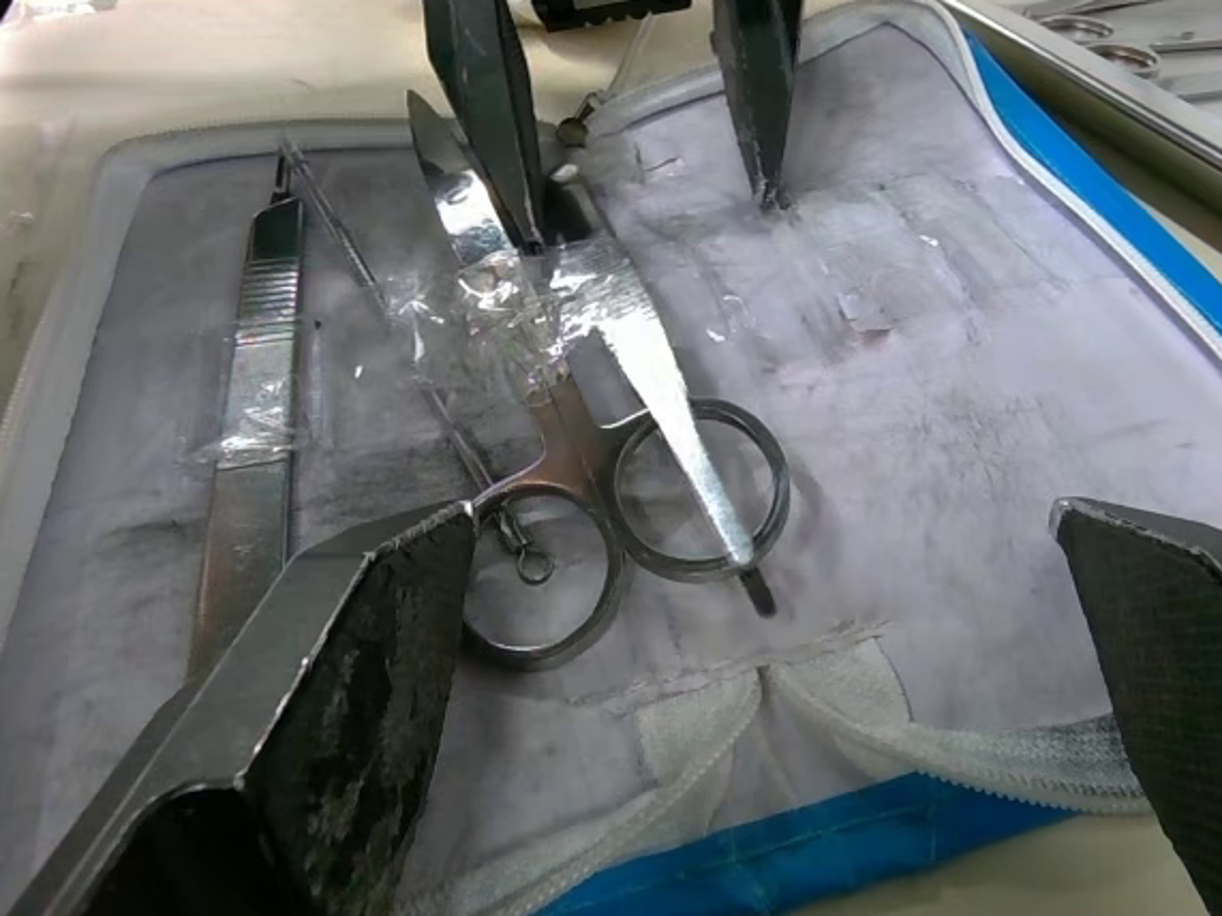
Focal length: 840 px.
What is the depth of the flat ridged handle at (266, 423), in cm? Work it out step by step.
Physical size ≈ 1.0 cm
Endpoints: (222, 417), (295, 427)
Size in pixels = √((295 − 222)² + (427 − 417)²) = 74 px
Distance from the camera = focal length × physical size / size in pixels = 840 × 1.0 / 74 = 11.4 cm
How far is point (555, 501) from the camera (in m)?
0.108
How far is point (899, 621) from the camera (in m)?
0.098
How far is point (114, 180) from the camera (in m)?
0.151
